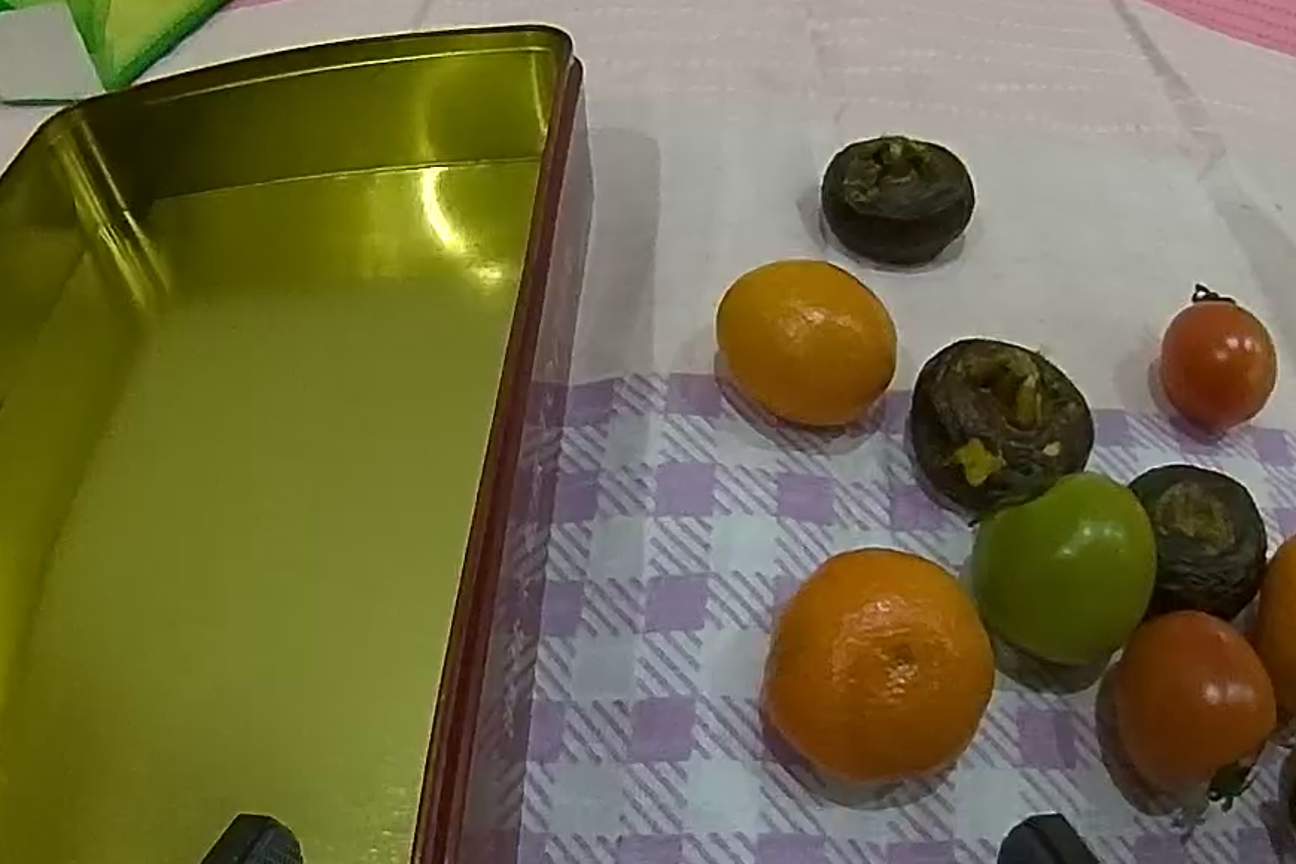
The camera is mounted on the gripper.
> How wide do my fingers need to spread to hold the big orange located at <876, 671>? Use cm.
Approximately 3.9 cm.
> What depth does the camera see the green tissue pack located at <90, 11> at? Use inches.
I'd say 11.0 in.
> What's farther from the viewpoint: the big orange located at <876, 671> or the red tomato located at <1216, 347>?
The red tomato, it's more distant.
